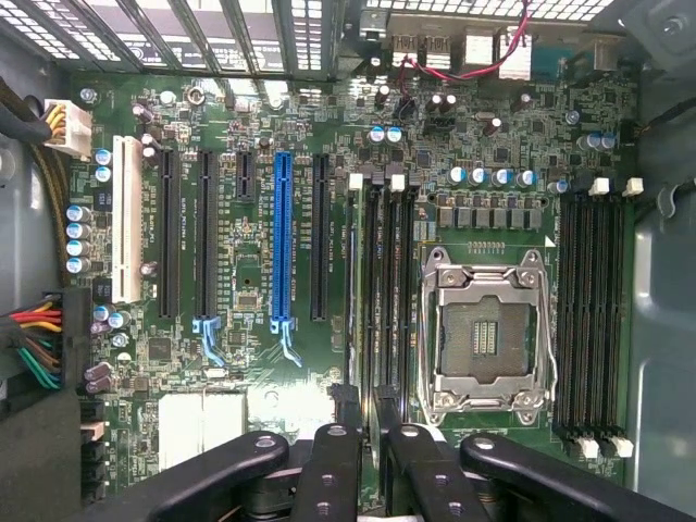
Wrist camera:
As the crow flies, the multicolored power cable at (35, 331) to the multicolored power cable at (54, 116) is 102 mm.
